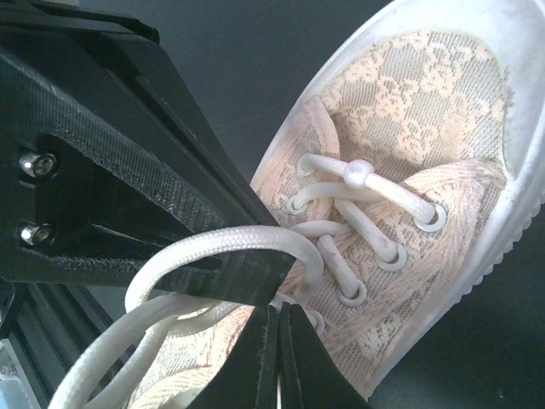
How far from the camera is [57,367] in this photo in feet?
0.861

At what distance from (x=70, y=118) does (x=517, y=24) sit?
0.392 feet

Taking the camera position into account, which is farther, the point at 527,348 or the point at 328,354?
the point at 527,348

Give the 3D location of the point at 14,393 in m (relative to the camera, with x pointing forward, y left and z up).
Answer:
(0.283, 0.218, -0.161)

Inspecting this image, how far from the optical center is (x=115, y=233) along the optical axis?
0.329 feet

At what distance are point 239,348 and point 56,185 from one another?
2.35 inches

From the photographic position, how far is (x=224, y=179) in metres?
0.084

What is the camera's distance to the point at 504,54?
0.094 metres

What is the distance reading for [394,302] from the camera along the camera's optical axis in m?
0.094

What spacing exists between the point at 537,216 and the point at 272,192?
0.325 feet

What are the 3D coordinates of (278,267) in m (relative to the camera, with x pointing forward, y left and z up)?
(0.081, -0.002, -0.015)

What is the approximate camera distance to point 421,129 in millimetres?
116

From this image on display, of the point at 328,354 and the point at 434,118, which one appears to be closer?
the point at 328,354

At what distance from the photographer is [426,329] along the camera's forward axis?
99 millimetres

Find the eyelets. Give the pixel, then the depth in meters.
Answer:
[401,263], 0.096 meters

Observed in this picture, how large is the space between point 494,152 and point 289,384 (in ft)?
0.277

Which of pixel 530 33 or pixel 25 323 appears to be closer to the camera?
pixel 530 33

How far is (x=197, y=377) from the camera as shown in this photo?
10.4 centimetres
